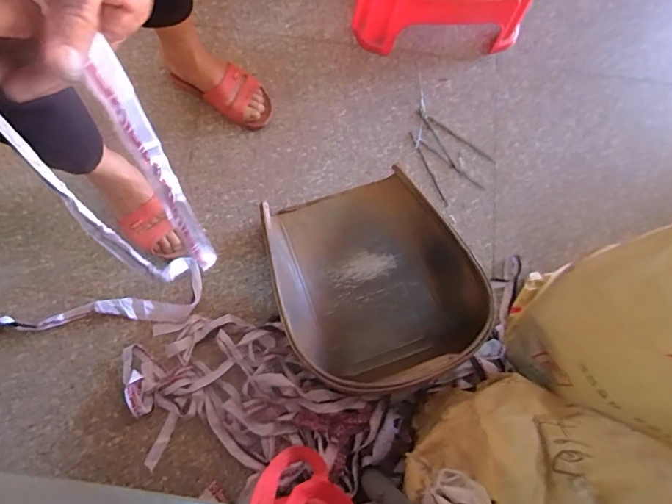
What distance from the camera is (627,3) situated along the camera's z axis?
3.537 feet

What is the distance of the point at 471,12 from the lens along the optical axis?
2.835ft

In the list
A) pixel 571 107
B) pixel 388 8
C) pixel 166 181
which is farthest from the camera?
pixel 571 107

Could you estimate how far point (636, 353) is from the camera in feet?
1.782

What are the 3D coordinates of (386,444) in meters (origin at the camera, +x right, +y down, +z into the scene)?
(0.081, 0.317, 0.728)

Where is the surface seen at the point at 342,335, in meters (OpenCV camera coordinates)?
(0.010, 0.151, 0.792)

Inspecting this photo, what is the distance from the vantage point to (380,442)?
719mm

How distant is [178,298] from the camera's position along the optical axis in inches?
29.82

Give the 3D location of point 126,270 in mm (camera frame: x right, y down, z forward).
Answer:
(-383, 35, 764)

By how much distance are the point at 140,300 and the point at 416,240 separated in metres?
0.518

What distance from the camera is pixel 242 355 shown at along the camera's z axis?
74.4cm

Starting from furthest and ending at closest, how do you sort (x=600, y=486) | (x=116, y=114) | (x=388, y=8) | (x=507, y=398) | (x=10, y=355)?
(x=388, y=8) → (x=10, y=355) → (x=507, y=398) → (x=600, y=486) → (x=116, y=114)

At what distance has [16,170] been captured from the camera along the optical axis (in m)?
0.797

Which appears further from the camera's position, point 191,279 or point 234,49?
point 234,49

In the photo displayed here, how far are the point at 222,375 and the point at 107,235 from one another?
0.385 meters

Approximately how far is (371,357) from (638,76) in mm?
851

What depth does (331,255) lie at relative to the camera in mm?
818

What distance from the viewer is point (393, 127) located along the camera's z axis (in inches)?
35.58

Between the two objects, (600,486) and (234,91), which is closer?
(600,486)

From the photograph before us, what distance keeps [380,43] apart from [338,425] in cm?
77.3

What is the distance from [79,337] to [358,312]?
50.2cm

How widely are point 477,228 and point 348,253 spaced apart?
263mm

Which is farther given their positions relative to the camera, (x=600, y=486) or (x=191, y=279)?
(x=191, y=279)
